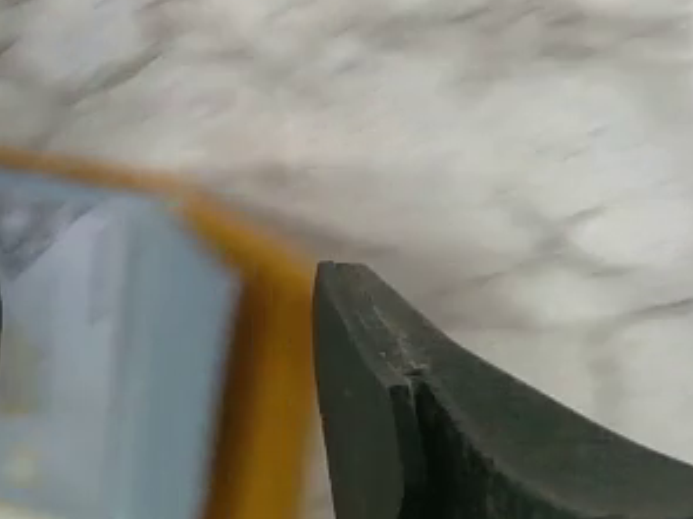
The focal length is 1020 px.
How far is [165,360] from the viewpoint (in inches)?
9.51

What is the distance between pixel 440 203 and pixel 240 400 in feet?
0.220

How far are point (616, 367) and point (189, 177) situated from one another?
10.9cm

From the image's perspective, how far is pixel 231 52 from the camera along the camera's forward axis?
242 millimetres

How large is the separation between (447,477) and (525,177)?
0.159 m

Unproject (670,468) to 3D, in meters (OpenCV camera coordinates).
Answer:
(0.024, 0.015, 0.081)

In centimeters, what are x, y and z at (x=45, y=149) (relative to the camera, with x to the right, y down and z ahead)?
(-7.9, -2.9, 25.9)

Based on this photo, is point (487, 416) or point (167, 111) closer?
point (487, 416)

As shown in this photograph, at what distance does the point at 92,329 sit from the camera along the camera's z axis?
254 millimetres

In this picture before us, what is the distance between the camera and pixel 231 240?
0.251 m

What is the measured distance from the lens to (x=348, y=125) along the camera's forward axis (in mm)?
240

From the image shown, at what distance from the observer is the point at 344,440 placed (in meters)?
0.130

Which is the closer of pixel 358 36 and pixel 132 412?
pixel 358 36

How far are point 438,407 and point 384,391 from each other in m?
0.011

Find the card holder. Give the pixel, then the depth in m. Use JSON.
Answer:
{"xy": [238, 386], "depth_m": 0.248}

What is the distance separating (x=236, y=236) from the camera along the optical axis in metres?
0.252

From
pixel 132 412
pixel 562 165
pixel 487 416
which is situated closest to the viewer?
pixel 487 416

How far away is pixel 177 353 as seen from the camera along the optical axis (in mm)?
237
